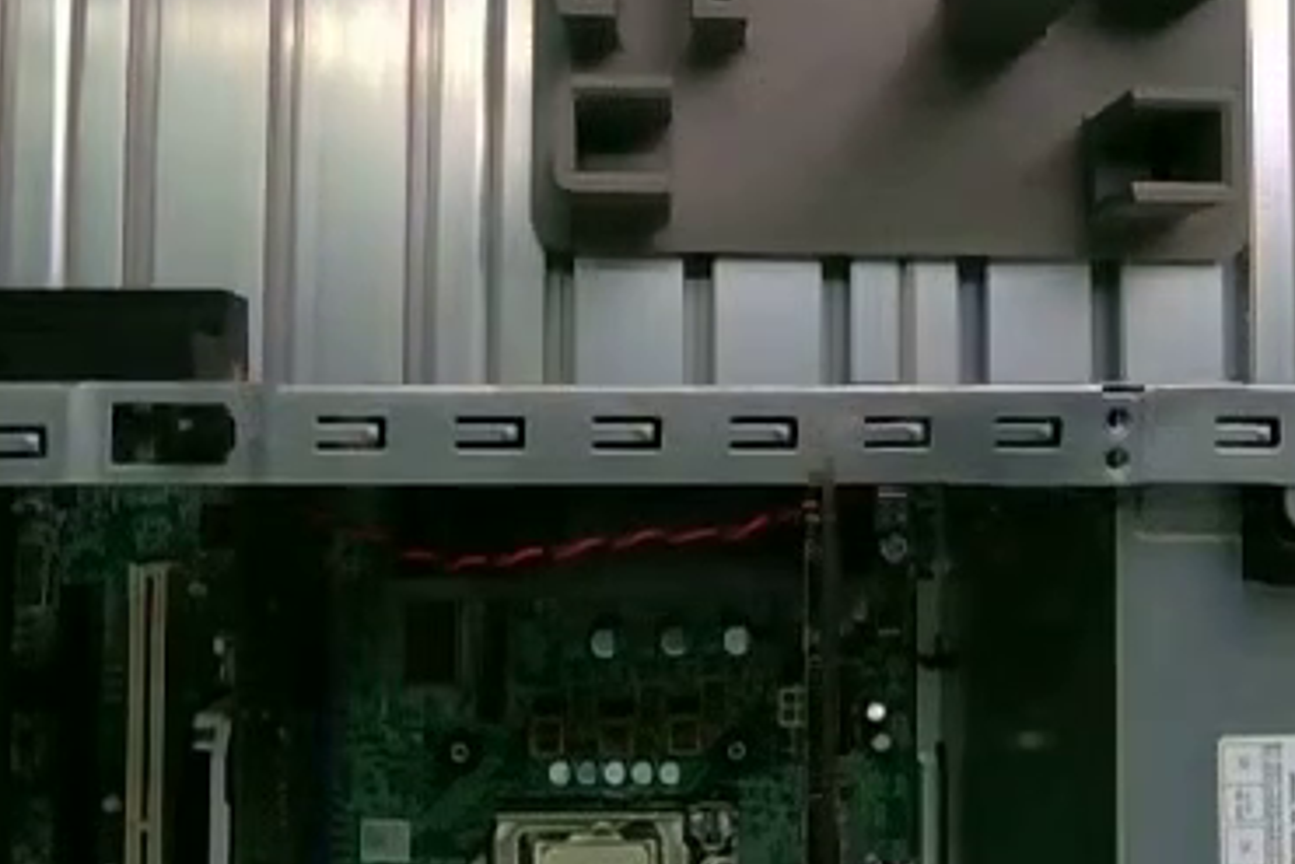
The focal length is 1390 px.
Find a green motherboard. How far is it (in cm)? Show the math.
Position in the image: (400, 788)
Opposite edges: (13, 854), (920, 859)
Size in pixels = √((920 - 13)² + (859 - 854)²) = 907 px
True size ≈ 24.2 cm
Depth = focal length × true size / size in pixels = 1390 × 24.2 / 907 = 37.1 cm
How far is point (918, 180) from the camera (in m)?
0.40
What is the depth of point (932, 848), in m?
0.38
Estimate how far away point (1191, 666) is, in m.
0.24
